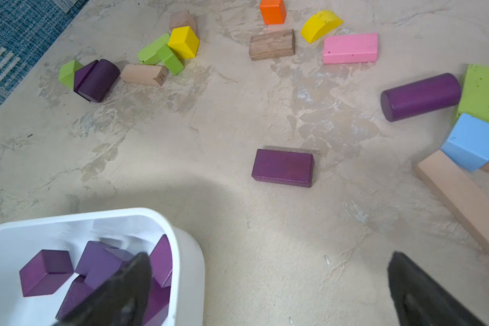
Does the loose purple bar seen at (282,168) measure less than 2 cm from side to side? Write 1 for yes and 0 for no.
0

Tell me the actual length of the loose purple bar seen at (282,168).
6.1 cm.

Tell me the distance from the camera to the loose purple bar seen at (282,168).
24.0 cm.

